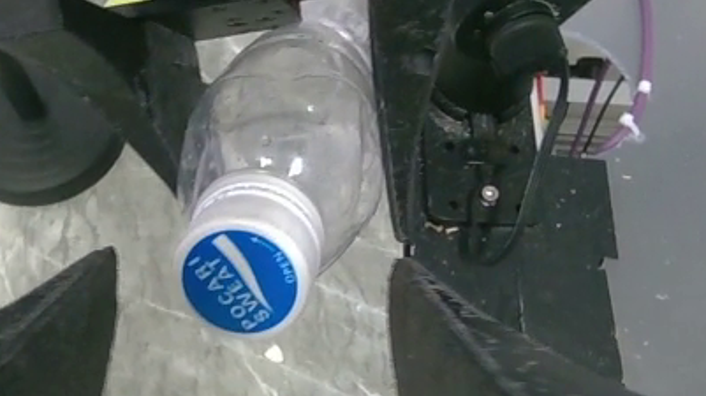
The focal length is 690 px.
- If you crop this photo a little at a time from the top edge, which of the bottle near (280, 182) or the white cap near (250, 252) gets cut off first?
- The bottle.
- Sweeping upward from the bottom border of the picture, would the bottle near (280, 182) be reached after the white cap near (250, 252)?
- Yes.
